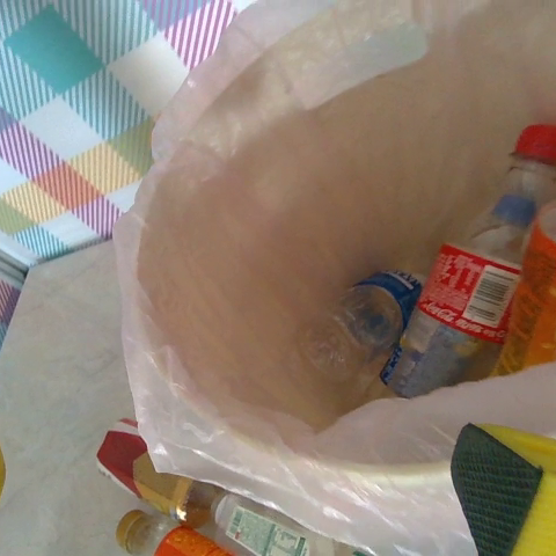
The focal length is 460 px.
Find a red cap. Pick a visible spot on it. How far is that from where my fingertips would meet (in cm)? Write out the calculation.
Where the fingertips would meet: pixel (227, 451), depth ~ 9.3 cm
Red cap: pixel (551, 144), depth ~ 25.6 cm
Forward = object depth - fingertip depth = 25.6 - 9.3 = 16.3 cm
Right of the fingertips ~ 18.7 cm
Down from the fingertips ~ -11.2 cm
Straight-line distance = sqrt(forward**2 + right**2 + down**2) = sqrt(16.3**2 + 18.7**2 + (-11.2)**2) = 27.2 cm
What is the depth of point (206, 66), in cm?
28.3
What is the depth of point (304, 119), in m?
0.316
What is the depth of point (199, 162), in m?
0.292
